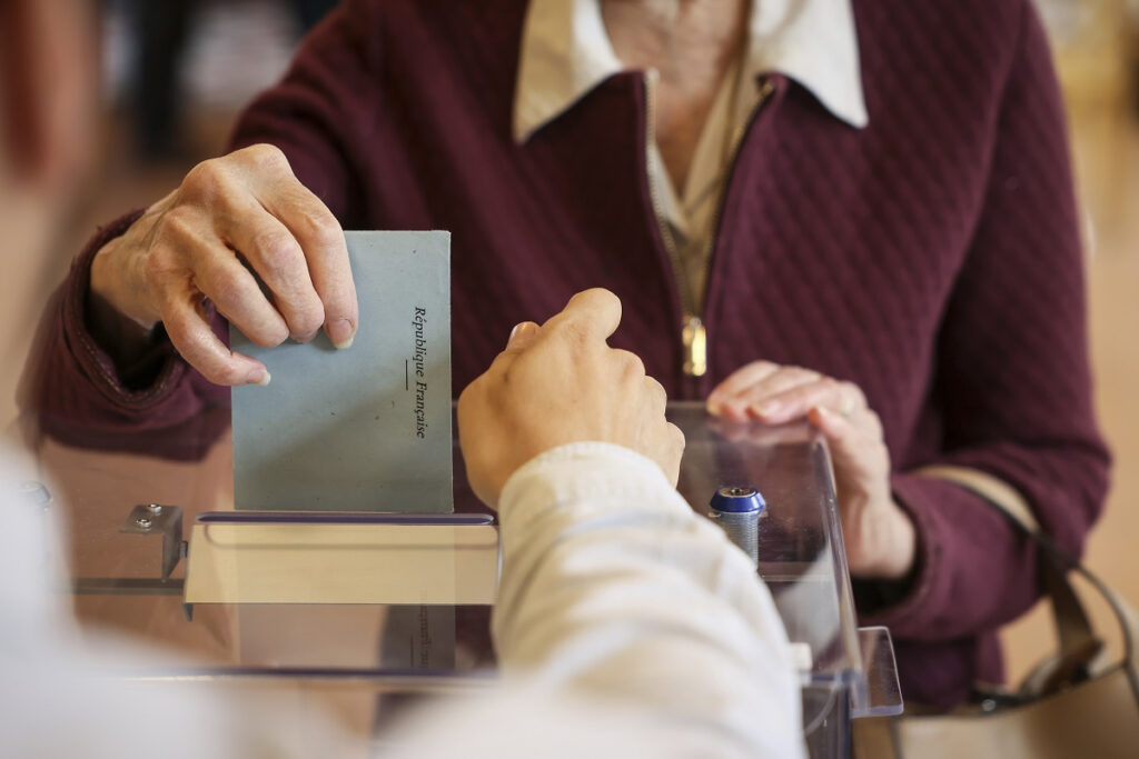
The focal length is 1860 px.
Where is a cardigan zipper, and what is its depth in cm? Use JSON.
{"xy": [670, 245], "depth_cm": 99.3}
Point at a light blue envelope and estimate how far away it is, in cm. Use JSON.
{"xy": [358, 396], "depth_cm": 72.0}
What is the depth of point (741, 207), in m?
0.994
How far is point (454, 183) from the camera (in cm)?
101.9
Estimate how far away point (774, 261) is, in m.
1.015
